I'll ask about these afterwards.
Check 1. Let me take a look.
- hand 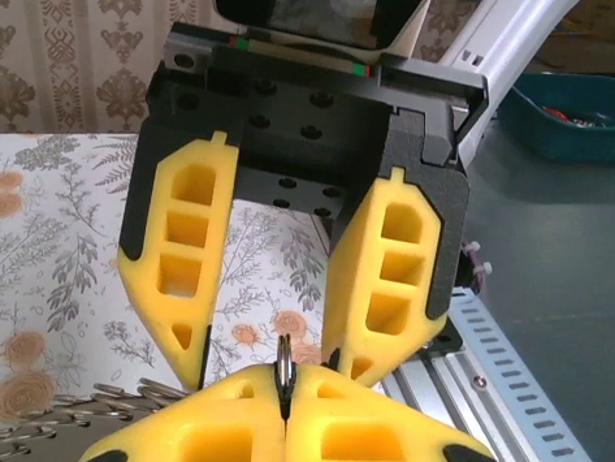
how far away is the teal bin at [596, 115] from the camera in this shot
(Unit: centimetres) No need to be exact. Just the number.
84
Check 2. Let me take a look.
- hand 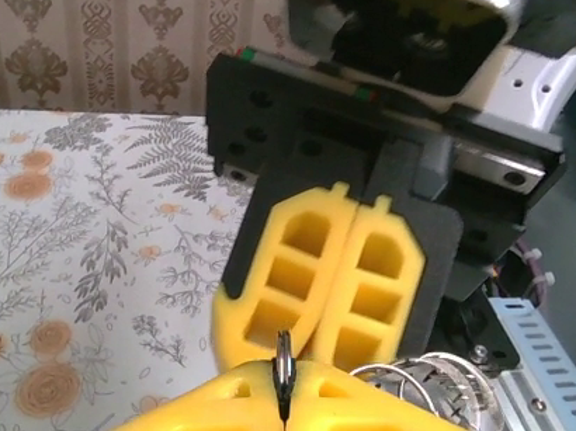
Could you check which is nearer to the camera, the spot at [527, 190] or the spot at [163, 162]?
spot at [527, 190]
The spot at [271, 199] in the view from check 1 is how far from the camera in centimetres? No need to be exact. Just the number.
19
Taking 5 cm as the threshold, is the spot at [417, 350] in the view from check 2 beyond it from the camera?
Yes
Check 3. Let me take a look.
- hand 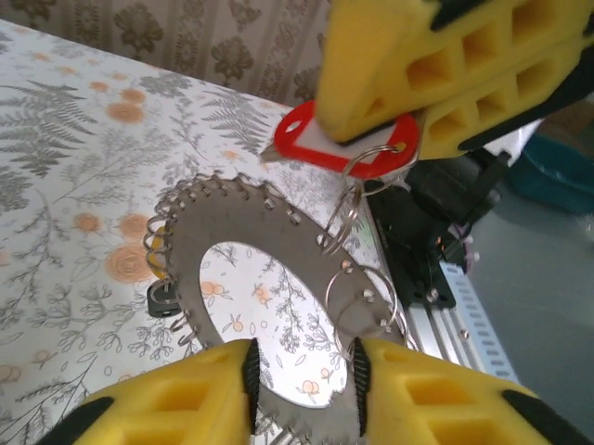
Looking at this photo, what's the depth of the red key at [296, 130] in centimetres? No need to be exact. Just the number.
11
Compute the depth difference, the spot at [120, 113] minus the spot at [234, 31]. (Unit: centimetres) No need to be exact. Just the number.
-12
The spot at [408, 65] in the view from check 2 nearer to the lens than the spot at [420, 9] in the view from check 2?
No
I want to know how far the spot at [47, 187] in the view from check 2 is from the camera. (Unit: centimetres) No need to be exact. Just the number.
50
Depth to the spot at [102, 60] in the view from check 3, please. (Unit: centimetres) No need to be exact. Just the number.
48
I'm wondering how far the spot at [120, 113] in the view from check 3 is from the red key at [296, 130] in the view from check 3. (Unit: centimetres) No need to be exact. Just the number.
39
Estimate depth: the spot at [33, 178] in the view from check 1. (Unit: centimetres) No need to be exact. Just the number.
50
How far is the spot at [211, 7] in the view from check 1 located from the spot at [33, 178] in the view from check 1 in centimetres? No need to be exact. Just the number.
28
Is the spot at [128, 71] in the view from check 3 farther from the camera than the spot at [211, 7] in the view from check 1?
No
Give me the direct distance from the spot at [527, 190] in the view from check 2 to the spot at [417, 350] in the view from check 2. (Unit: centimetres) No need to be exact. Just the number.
6
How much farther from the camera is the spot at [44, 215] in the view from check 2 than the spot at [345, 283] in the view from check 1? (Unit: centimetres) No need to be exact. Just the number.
33
